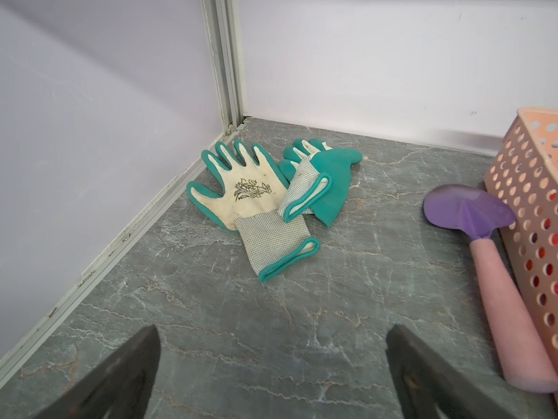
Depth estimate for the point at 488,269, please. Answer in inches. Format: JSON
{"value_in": 7.9}

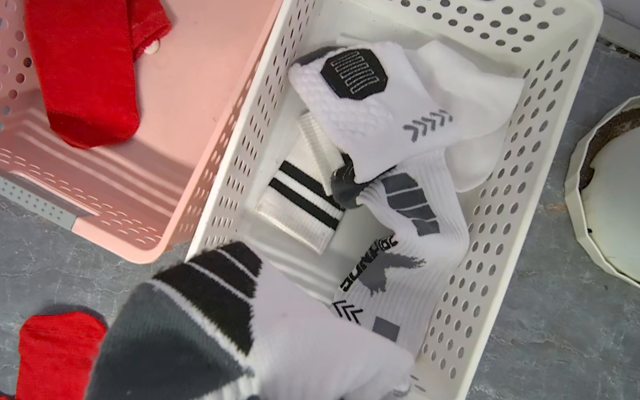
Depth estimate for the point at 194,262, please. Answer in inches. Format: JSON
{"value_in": 4.2}

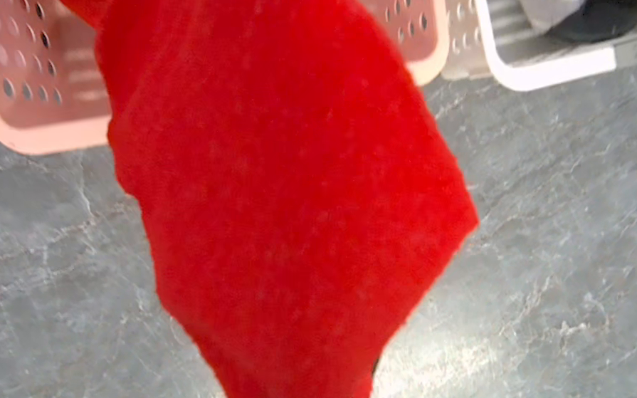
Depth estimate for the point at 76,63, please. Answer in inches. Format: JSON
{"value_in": 10.9}

